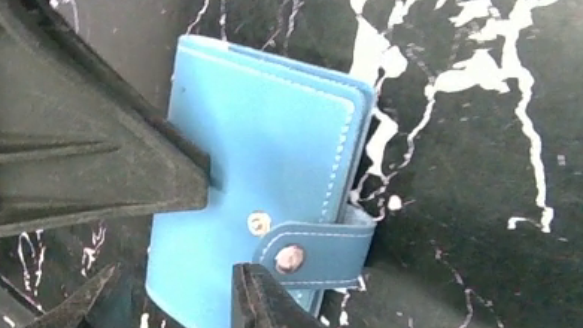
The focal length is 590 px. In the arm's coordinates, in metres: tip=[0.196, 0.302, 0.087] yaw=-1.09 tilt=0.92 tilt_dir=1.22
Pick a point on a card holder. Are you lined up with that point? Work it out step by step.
Card holder: pixel (281, 125)
Where the gripper would land if lowered vertically: (288, 229)
Error right in the picture ≈ -0.004 m
Error up in the picture ≈ 0.033 m
Picture right, in the arm's axes = (cos(yaw), sin(yaw)) = (cos(-1.09), sin(-1.09)) = (0.462, -0.887)
Picture up, in the arm's axes = (-sin(yaw), cos(yaw)) = (0.887, 0.462)
Move = error right × picture right + error up × picture up = -0.004 × (0.462, -0.887) + 0.033 × (0.887, 0.462) = (0.027, 0.019) m
Goal = tip + move = (0.196, 0.302) + (0.027, 0.019) = (0.223, 0.321) m
Length of the move = √(0.027² + 0.019²) = 0.033 m
Lined up (within 0.02 m)? 0.033 ≥ 0.02, so no
